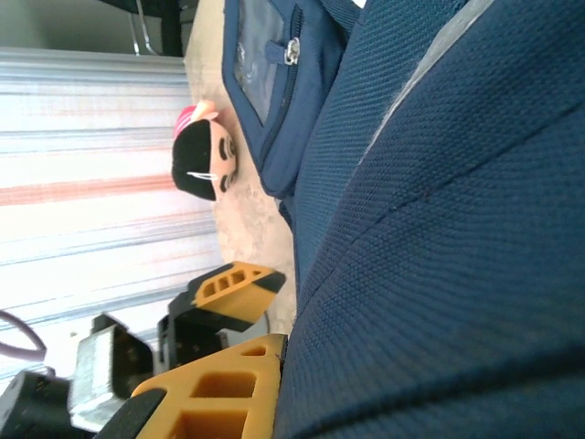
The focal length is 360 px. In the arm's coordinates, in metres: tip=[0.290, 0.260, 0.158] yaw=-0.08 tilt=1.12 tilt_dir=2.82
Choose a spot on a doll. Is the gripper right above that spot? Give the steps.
Doll: pixel (204, 148)
Where the gripper would land: (430, 306)
Offset right in the picture ≈ -0.425 m
Offset up in the picture ≈ 0.026 m
Picture right, in the arm's axes = (cos(yaw), sin(yaw)) = (cos(-0.08), sin(-0.08)) = (0.997, -0.080)
Picture up, in the arm's axes = (-sin(yaw), cos(yaw)) = (0.080, 0.997)
Move = offset right · picture right + offset up · picture up = -0.425 · (0.997, -0.080) + 0.026 · (0.080, 0.997) = (-0.422, 0.060) m
New position = tip + move = (0.290, 0.260) + (-0.422, 0.060) = (-0.132, 0.320) m
Length of the move = √((-0.422)² + 0.060²) = 0.426 m
Lined up (within 0.02 m)? 0.426 ≥ 0.02, so no
